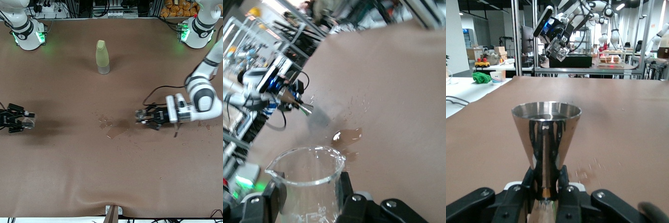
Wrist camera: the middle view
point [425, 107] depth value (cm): 41
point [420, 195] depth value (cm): 33
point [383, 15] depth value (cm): 83
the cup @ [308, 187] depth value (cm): 12
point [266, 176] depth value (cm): 94
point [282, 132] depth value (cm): 113
